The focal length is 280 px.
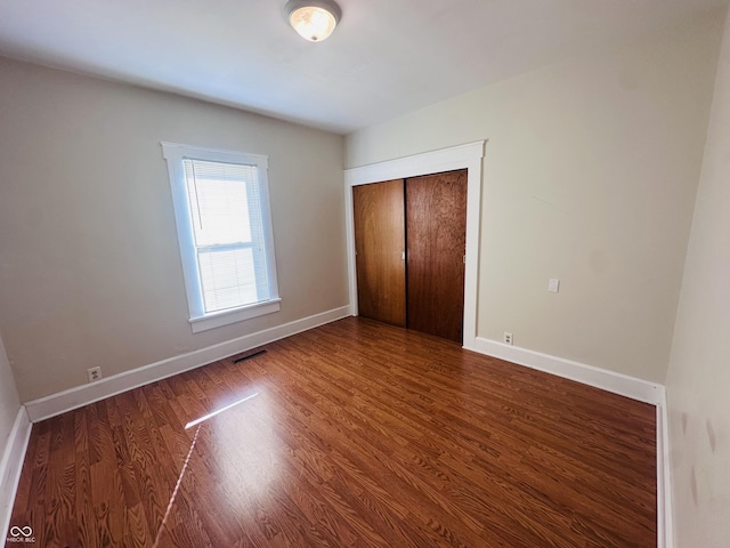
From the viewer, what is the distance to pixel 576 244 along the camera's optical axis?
2.25 metres

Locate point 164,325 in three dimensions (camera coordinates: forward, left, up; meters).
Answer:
(2.62, 1.85, -0.48)

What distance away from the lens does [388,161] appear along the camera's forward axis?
339 cm

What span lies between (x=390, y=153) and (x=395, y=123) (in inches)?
12.4

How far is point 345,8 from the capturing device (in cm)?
153

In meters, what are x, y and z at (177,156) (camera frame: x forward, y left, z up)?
(2.54, 1.68, 1.05)

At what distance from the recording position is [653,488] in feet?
4.69

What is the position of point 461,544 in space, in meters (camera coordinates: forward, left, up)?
(1.22, -0.42, -1.16)

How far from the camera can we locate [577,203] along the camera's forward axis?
2.20 meters

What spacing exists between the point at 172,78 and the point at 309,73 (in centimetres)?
107

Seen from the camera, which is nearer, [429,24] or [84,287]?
[429,24]

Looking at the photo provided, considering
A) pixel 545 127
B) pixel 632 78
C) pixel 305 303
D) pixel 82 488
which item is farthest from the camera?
pixel 305 303

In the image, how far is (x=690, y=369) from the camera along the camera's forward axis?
4.31 ft

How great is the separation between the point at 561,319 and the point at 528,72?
80.1 inches

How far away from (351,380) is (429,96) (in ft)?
8.92

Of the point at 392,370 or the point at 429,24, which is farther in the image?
the point at 392,370

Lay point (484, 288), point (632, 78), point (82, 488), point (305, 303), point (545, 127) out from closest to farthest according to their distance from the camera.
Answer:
1. point (82, 488)
2. point (632, 78)
3. point (545, 127)
4. point (484, 288)
5. point (305, 303)

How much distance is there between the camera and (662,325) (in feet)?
6.52

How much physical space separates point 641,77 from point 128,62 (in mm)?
3455

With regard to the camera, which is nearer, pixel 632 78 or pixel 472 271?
pixel 632 78

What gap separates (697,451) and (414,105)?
10.1 feet

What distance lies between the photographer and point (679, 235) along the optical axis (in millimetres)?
1862

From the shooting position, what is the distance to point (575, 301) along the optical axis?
2312mm
